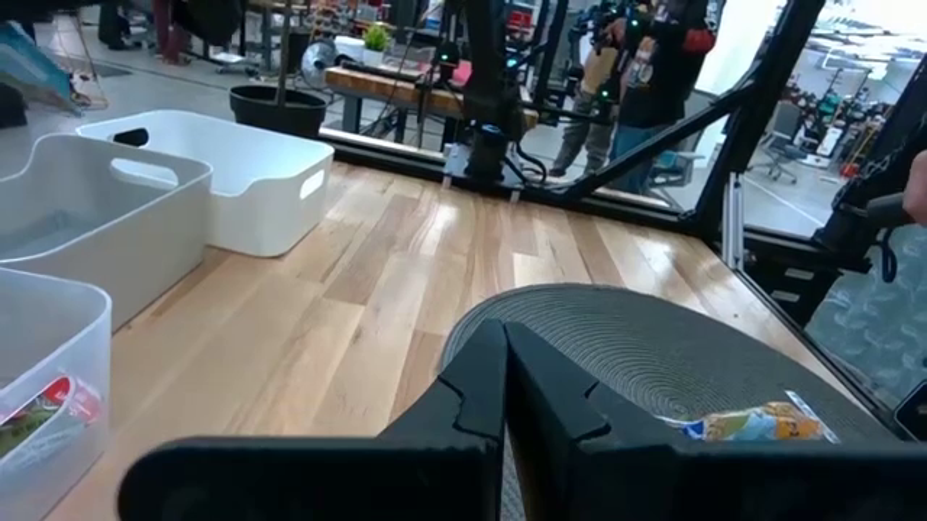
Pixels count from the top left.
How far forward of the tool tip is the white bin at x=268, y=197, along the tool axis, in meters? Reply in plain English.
The remaining forward travel before the fingers are even with the white bin at x=268, y=197 is 0.297 meters.
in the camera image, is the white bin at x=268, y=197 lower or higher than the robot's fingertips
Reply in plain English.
In the camera image, the white bin at x=268, y=197 appears higher than the robot's fingertips.
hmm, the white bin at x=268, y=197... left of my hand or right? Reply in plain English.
In the photo, the white bin at x=268, y=197 is found to the left of the gripper.
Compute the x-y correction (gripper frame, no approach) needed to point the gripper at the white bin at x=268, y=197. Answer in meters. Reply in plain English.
The sideways and vertical offset from the gripper's axis to the white bin at x=268, y=197 is 0.181 meters left and 0.027 meters down.
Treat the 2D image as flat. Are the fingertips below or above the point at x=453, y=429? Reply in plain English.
The fingertips appear above the point at x=453, y=429 in the 2D image.
